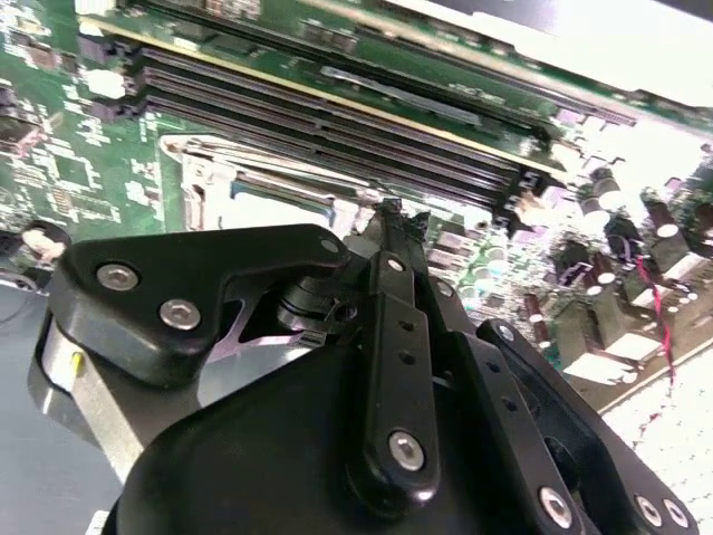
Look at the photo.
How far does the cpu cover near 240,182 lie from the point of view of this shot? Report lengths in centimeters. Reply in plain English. The distance from the camera to the cpu cover near 240,182 is 17.3 cm.
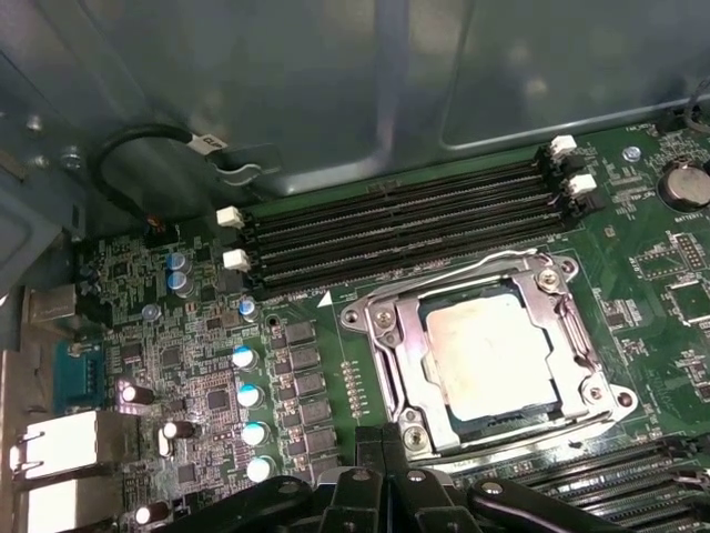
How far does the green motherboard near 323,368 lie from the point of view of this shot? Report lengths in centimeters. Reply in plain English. The distance from the camera to the green motherboard near 323,368 is 17.5 cm.
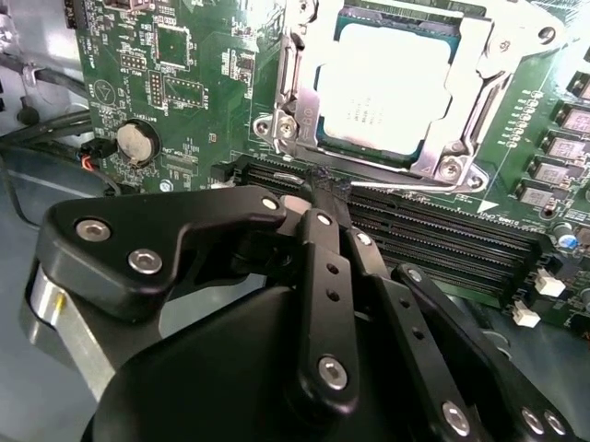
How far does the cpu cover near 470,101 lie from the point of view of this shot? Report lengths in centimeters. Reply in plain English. The distance from the camera to the cpu cover near 470,101 is 13.1 cm.
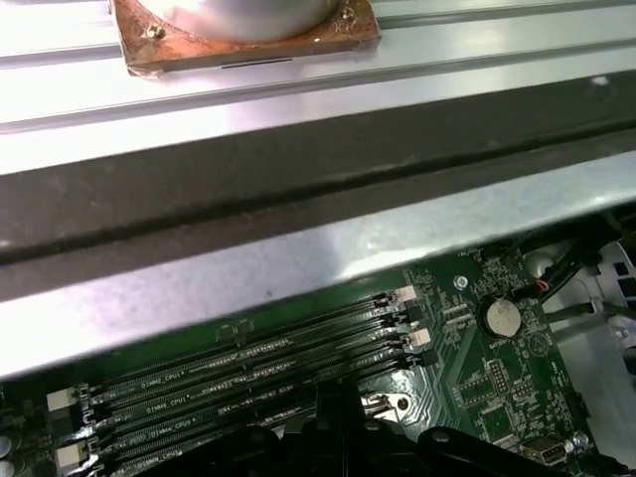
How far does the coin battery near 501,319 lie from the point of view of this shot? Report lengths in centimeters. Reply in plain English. The distance from the camera to the coin battery near 501,319 is 20.3 cm.
